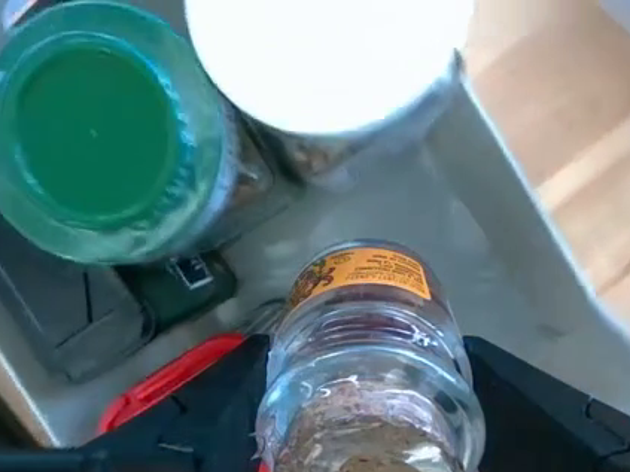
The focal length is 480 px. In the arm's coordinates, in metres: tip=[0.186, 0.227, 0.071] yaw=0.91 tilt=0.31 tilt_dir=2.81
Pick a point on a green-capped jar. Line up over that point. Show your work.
Green-capped jar: pixel (88, 127)
Where the gripper would land: (362, 356)
Offset right in the image ≈ -0.047 m
Offset up in the image ≈ 0.046 m
Image right, in the arm's axes = (cos(yaw), sin(yaw)) = (cos(0.91), sin(0.91)) = (0.614, 0.790)
Image up, in the arm's axes = (-sin(yaw), cos(yaw)) = (-0.790, 0.614)
Move = offset right · image right + offset up · image up = -0.047 · (0.614, 0.790) + 0.046 · (-0.790, 0.614) = (-0.065, -0.009) m
Goal = tip + move = (0.186, 0.227) + (-0.065, -0.009) = (0.121, 0.218) m
Distance to move = √((-0.065)² + (-0.009)²) = 0.066 m
Lined up already (within 0.02 m)? 0.066 ≥ 0.02, so no
